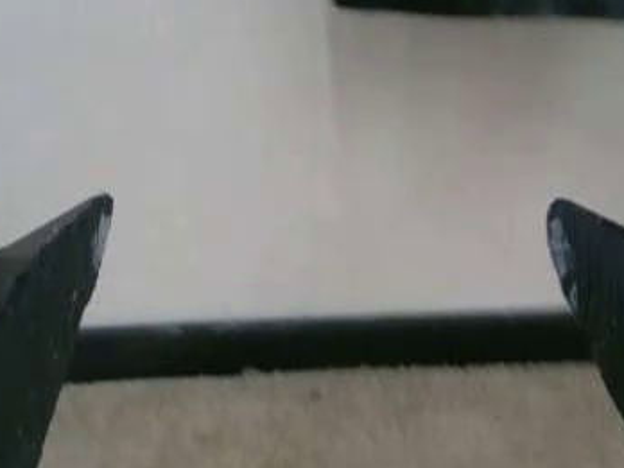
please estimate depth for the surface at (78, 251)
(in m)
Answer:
0.106
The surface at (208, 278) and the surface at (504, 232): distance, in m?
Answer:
0.306
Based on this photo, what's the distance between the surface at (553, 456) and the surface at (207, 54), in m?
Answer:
0.431
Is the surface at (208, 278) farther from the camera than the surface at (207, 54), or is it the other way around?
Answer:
surface at (208, 278)
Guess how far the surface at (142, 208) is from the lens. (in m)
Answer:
0.576
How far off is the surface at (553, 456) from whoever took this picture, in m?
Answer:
0.566
